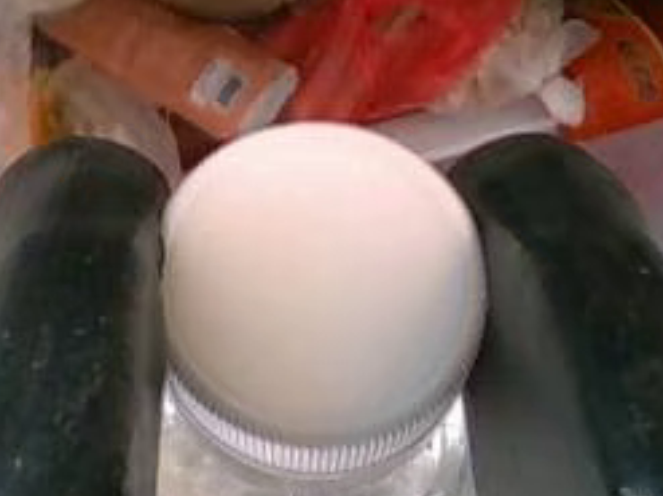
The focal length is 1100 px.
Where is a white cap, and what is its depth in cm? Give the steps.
Pixel: (323, 258)
Opposite edges: (323, 124), (323, 473)
Size in pixels = 473 - 124 = 349 px
Physical size: about 3.0 cm
Depth = focal length * physical size / size in pixels = 1100 * 3.0 / 349 = 9.5 cm
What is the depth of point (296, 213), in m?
0.09
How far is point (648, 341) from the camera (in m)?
0.07
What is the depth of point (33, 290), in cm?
7.3
